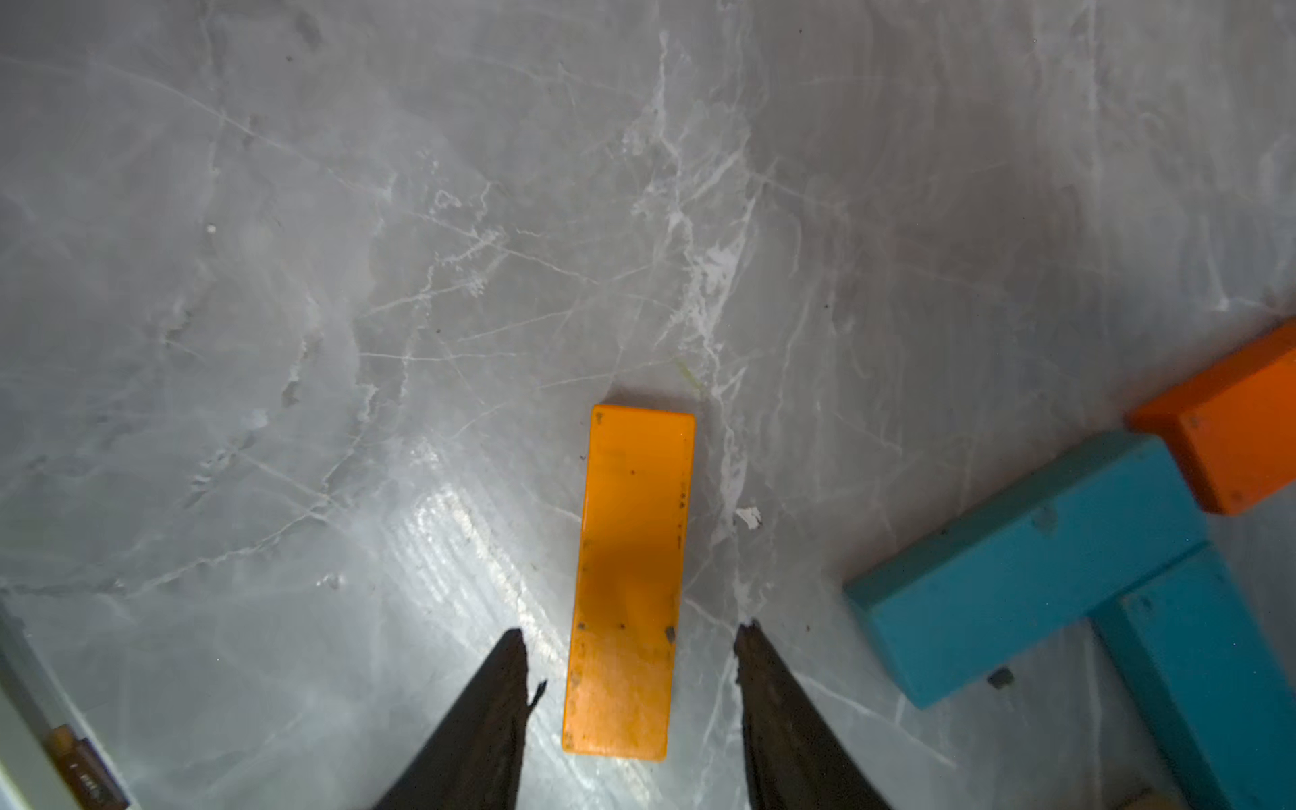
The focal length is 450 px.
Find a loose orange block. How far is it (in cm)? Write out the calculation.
Pixel: (631, 582)
Edges: (576, 576), (681, 586)
Size in the image = √((681 - 576)² + (586 - 576)²) = 105 px
Physical size ≈ 2.8 cm
Distance from the camera = focal length · physical size / size in the image = 450 · 2.8 / 105 = 12.0 cm
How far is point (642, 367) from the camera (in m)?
0.136
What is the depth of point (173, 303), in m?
0.138
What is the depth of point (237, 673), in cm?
13.6
